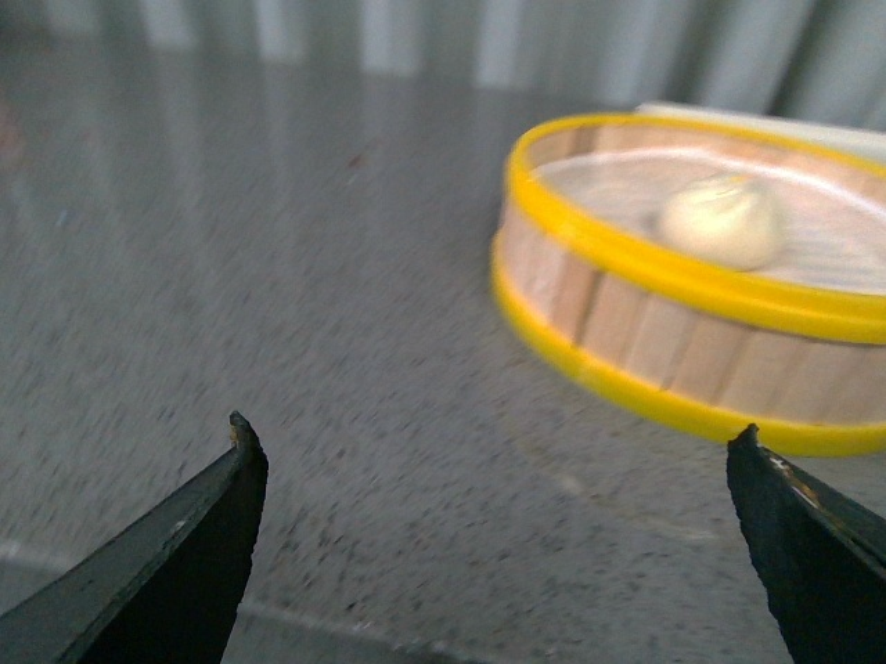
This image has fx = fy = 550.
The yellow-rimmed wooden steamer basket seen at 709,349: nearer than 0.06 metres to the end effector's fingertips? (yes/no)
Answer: No
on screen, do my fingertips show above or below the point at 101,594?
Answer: Above
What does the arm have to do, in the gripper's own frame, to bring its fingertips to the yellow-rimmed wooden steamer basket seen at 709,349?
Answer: Right: 0.082 metres, down: 0.027 metres, forward: 0.083 metres
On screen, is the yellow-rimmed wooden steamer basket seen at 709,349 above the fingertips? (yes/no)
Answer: Yes
